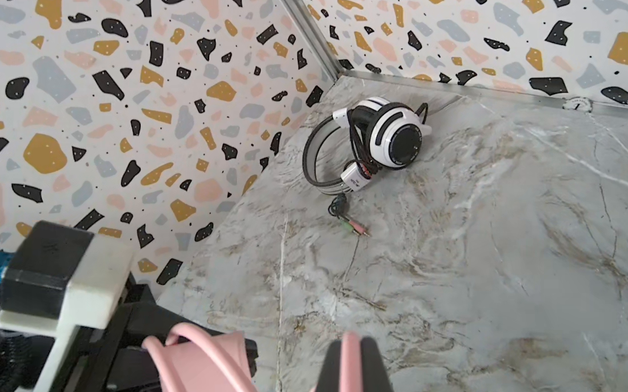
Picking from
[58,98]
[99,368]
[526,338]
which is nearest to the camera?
[99,368]

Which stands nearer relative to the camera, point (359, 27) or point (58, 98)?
point (58, 98)

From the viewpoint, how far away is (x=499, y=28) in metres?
0.543

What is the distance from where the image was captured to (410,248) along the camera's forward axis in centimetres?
55.3

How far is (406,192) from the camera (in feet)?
2.001

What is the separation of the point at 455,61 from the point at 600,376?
49.4cm

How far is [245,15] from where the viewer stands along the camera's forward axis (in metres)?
0.810

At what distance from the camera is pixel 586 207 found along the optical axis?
0.443 m

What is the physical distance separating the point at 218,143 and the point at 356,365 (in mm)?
827

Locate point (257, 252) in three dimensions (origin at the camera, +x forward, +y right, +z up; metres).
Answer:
(0.730, -0.098, -0.089)

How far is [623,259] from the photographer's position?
0.395m

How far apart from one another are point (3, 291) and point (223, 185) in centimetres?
72.4

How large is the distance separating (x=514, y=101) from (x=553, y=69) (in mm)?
75

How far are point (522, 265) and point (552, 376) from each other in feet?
0.372

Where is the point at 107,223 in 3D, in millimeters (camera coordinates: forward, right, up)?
(801, -393, -42)

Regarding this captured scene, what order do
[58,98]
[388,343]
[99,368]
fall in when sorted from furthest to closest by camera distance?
[58,98]
[388,343]
[99,368]

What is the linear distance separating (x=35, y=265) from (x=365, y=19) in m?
0.701

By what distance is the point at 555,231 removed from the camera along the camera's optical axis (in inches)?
17.68

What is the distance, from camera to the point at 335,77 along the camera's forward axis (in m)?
0.964

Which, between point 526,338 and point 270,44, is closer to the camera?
point 526,338

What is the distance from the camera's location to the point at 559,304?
0.410 metres

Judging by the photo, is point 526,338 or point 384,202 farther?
point 384,202

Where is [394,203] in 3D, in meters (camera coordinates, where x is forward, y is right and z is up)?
(0.612, 0.131, -0.008)
